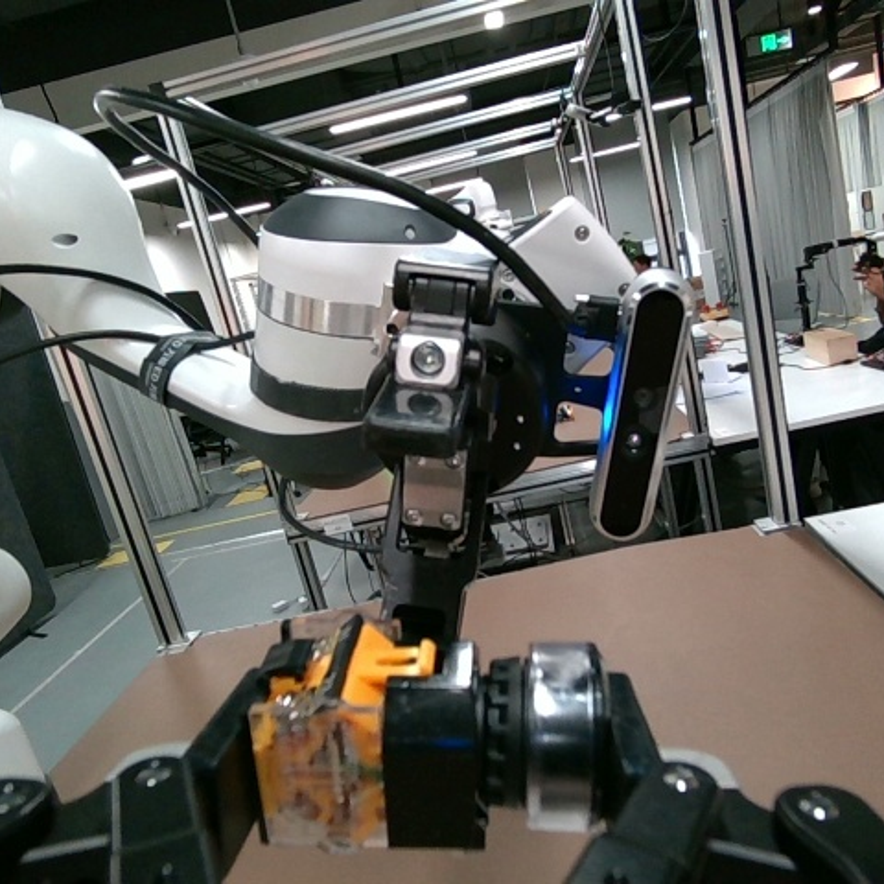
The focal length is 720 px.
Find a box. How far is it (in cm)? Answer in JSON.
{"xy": [827, 345], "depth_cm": 249.2}
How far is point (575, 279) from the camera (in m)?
0.292
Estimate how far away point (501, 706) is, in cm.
13.4
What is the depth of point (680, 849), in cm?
9.3
